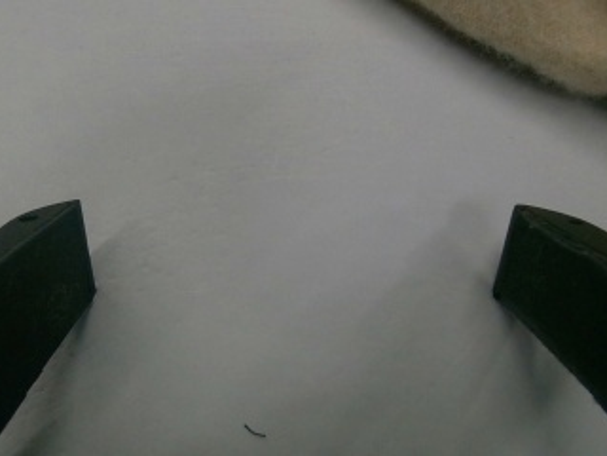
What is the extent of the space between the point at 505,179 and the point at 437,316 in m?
0.04

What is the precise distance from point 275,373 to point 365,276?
31mm

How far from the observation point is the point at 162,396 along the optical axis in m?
0.08

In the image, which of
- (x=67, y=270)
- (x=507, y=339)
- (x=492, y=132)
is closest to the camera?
(x=67, y=270)

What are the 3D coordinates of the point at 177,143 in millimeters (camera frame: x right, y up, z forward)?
(-34, 23, 110)

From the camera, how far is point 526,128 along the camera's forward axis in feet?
0.41

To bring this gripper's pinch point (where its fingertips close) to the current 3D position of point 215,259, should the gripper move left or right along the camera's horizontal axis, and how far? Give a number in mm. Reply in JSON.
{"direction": "left", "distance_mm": 21}

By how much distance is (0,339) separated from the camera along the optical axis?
5.6 cm

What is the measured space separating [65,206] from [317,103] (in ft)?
0.24

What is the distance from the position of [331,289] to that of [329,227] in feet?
0.05

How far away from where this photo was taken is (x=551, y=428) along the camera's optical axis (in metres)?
0.09

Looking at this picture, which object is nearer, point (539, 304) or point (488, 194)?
point (539, 304)

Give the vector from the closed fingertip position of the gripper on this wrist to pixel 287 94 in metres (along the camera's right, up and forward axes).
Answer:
(-0.005, 0.041, 0.008)

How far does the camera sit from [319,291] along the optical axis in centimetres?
9.7

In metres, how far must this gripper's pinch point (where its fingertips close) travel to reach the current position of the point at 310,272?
0.02

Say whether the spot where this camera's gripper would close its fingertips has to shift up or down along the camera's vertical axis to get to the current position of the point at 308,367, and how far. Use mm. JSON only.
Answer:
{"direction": "down", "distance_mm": 28}

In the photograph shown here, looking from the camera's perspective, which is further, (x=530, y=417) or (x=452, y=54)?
(x=452, y=54)

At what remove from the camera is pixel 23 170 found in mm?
102

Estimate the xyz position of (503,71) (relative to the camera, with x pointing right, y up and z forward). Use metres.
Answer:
(0.062, 0.049, 0.133)

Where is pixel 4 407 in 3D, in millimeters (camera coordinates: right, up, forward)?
(-45, -27, 58)

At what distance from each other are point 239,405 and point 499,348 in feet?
0.20

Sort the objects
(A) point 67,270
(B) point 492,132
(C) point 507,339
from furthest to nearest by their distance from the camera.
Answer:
(B) point 492,132
(C) point 507,339
(A) point 67,270

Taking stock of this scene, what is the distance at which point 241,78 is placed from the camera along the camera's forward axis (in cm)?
12.1

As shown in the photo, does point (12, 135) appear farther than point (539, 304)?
Yes

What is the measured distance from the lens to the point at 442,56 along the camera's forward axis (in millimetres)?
133

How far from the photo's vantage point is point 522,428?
3.55 inches
